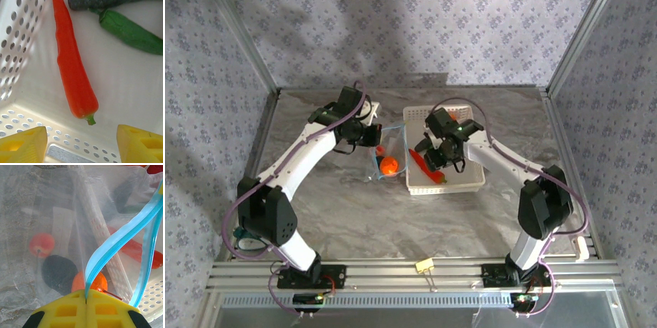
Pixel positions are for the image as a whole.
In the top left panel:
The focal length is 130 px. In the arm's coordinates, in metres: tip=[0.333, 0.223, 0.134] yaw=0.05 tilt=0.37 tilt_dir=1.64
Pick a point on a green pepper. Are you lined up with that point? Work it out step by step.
Green pepper: pixel (134, 35)
Going straight down, the gripper lands at: (82, 104)
Error right in the image ~ 0.072 m
Error up in the image ~ 0.090 m
Image right, in the arm's axes = (cos(yaw), sin(yaw)) = (cos(0.05), sin(0.05)) = (0.999, 0.050)
Image up, in the arm's axes = (-sin(yaw), cos(yaw)) = (-0.050, 0.999)
Move = error right * image right + error up * image up = 0.072 * (0.999, 0.050) + 0.090 * (-0.050, 0.999) = (0.067, 0.094) m
Target = tip + move = (0.333, 0.223) + (0.067, 0.094) = (0.400, 0.317) m
Length of the move = sqrt(0.067**2 + 0.094**2) = 0.115 m
Lined up (within 0.02 m)? 0.115 >= 0.02, so no
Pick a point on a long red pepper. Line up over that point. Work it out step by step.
Long red pepper: pixel (73, 74)
Going straight down, the gripper lands at: (82, 104)
Error right in the image ~ -0.010 m
Error up in the image ~ 0.040 m
Image right, in the arm's axes = (cos(yaw), sin(yaw)) = (cos(0.05), sin(0.05)) = (0.999, 0.050)
Image up, in the arm's axes = (-sin(yaw), cos(yaw)) = (-0.050, 0.999)
Move = error right * image right + error up * image up = -0.010 * (0.999, 0.050) + 0.040 * (-0.050, 0.999) = (-0.012, 0.039) m
Target = tip + move = (0.333, 0.223) + (-0.012, 0.039) = (0.321, 0.262) m
Length of the move = sqrt((-0.012)**2 + 0.039**2) = 0.041 m
Lined up already (within 0.02 m)? 0.041 >= 0.02, so no
